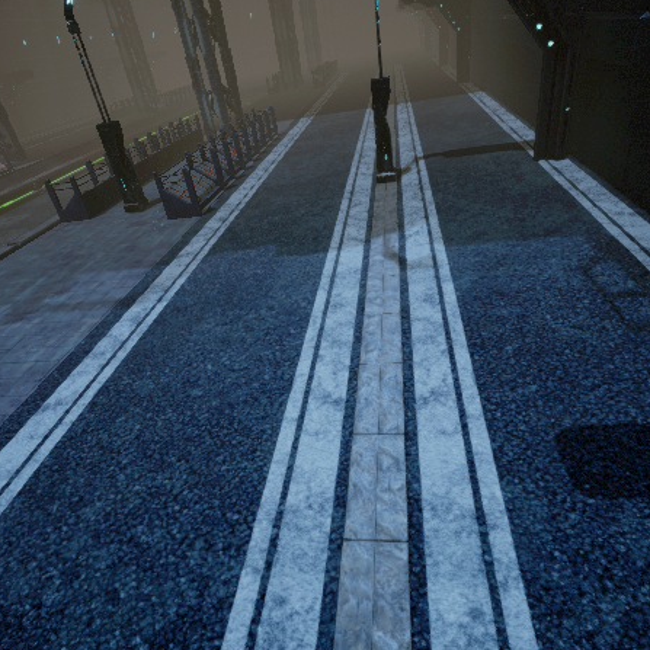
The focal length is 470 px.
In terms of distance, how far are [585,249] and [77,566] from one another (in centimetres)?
837

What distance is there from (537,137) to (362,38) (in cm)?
6917

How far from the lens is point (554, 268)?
7550 millimetres

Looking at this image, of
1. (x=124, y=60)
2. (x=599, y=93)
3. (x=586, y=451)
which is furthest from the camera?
(x=124, y=60)

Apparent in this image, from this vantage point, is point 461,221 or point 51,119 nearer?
point 461,221

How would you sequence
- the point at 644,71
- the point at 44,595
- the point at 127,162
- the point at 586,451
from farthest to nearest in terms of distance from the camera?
1. the point at 127,162
2. the point at 644,71
3. the point at 586,451
4. the point at 44,595

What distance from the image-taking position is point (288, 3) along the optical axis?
38923 mm

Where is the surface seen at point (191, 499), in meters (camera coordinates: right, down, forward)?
(-1.35, 1.76, 4.58)

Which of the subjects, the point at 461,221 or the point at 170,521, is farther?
the point at 461,221

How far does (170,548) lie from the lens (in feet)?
13.6

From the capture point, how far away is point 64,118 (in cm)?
5042

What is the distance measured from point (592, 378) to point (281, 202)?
942cm

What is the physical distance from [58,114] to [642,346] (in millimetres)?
59011

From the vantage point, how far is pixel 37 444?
5.62m

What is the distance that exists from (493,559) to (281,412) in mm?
2735

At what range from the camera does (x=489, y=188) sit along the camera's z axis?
11.3 m

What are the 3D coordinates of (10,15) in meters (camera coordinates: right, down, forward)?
(-29.59, -29.06, 43.87)

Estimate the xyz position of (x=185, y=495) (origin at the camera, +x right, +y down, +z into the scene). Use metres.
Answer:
(-1.42, 1.73, 4.64)

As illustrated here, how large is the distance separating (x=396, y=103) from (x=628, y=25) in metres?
17.2

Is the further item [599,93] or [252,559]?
[599,93]

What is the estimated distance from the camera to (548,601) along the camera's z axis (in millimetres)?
3374

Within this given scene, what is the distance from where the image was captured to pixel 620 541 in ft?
12.1

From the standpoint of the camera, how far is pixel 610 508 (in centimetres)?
393
